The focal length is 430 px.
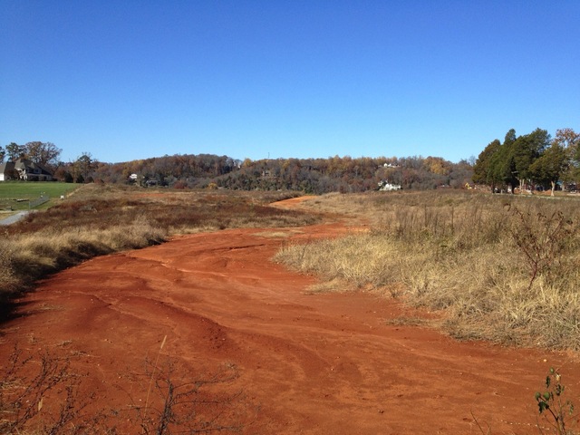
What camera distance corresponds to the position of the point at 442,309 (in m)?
7.65

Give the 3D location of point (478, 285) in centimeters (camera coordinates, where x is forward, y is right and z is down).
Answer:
(752, 327, 118)

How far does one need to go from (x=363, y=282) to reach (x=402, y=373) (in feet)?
15.4

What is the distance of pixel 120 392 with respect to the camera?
15.5ft

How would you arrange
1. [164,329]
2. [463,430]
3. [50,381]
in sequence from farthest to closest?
[164,329] > [50,381] > [463,430]

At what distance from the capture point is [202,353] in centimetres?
598

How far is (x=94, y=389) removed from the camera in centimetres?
481

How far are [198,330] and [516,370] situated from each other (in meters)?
4.58

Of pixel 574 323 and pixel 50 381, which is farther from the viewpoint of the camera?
pixel 574 323

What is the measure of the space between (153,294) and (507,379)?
7.44 m

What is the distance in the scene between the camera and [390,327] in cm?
707

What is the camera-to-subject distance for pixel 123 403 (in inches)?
175

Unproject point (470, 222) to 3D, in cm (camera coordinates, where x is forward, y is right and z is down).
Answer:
(1239, 516, 14)

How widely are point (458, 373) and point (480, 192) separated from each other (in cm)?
4770

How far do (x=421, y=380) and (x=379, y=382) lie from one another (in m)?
0.49

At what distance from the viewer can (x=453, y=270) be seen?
341 inches

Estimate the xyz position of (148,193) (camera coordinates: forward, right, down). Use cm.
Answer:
(6384, -2084, -353)

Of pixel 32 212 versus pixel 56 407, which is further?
pixel 32 212

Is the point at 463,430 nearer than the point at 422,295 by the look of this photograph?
Yes

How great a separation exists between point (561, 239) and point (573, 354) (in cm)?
399

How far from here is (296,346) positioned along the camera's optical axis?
6227 millimetres

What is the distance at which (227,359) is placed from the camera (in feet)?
19.0

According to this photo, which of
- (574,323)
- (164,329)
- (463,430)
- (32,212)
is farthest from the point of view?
(32,212)
